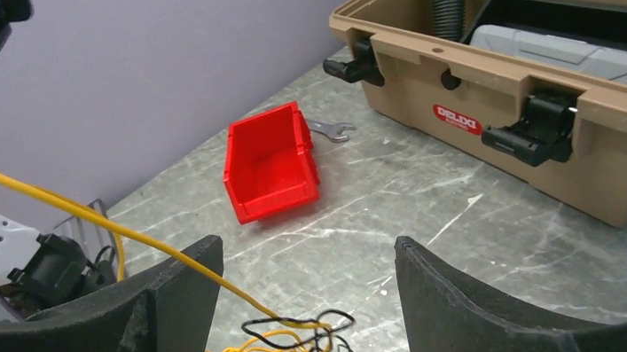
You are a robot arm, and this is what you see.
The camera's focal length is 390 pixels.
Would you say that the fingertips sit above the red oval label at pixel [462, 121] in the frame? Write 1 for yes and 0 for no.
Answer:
0.
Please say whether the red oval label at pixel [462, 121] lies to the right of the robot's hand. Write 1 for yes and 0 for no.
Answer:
1
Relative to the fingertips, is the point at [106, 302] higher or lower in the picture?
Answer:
In the picture, the point at [106, 302] appears lower than the fingertips.
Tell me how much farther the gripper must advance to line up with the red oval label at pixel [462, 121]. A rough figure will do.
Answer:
30 centimeters or so.
